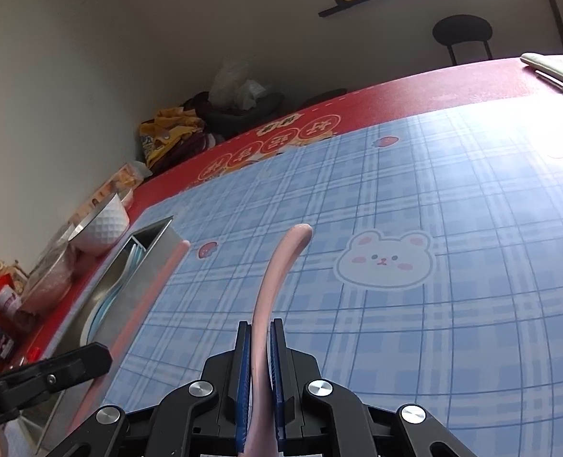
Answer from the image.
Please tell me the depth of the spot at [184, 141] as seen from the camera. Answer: approx. 91.8 cm
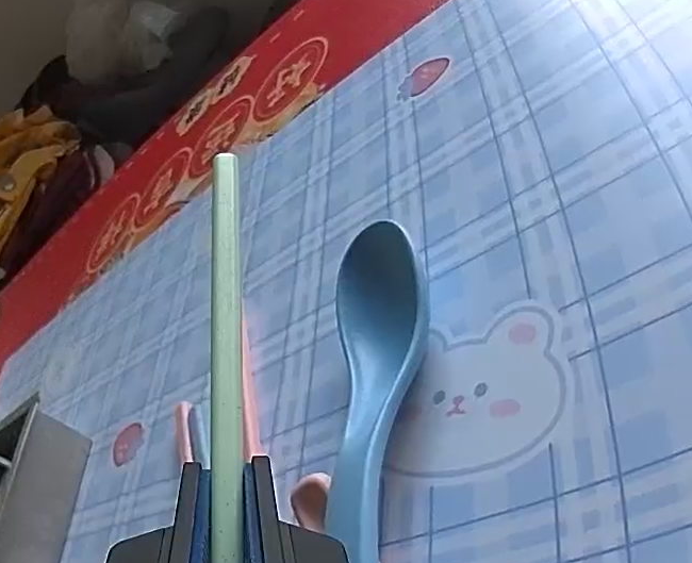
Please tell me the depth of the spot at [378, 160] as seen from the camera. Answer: approx. 28.2 cm
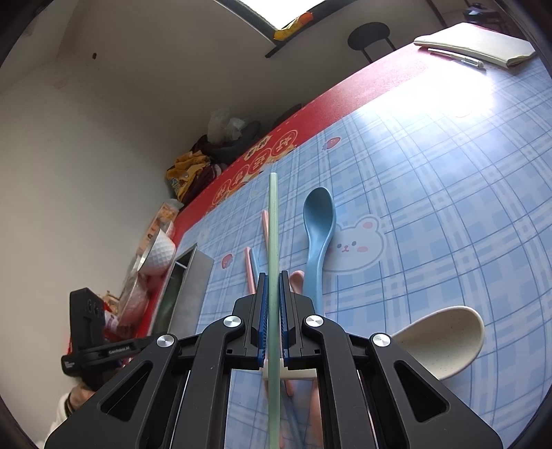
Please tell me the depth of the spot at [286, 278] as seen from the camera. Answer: approx. 11.1 cm
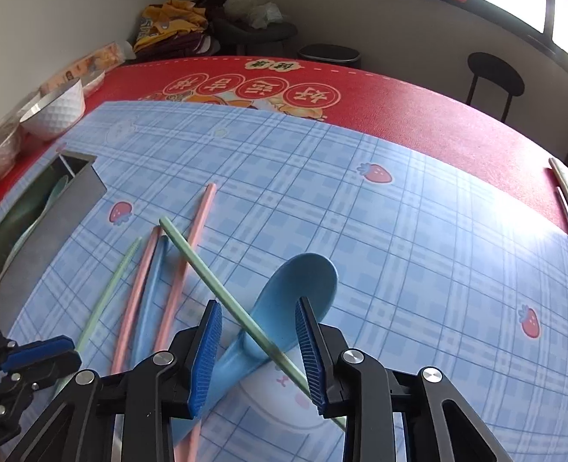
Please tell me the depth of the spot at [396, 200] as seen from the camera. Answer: approx. 19.5 cm
